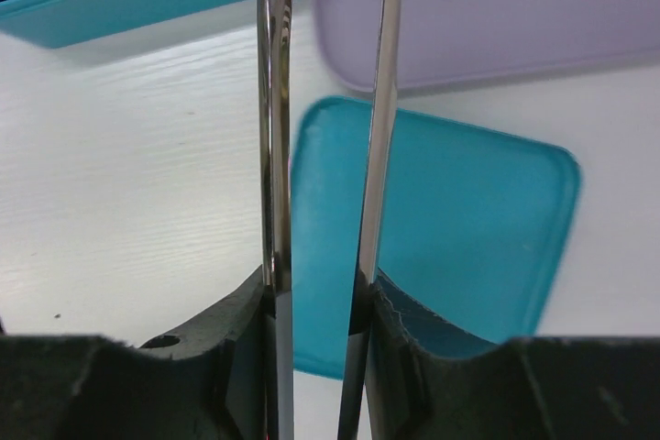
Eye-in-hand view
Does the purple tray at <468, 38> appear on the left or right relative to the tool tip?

With the gripper as reference, the purple tray at <468, 38> sits to the right.

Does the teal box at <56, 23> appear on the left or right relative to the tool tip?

With the gripper as reference, the teal box at <56, 23> sits to the left.

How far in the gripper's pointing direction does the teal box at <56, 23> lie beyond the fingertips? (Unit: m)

The forward offset of the teal box at <56, 23> from the gripper's fingertips along the gripper's pointing direction is 0.144 m.

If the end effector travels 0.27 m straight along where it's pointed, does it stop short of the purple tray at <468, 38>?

no

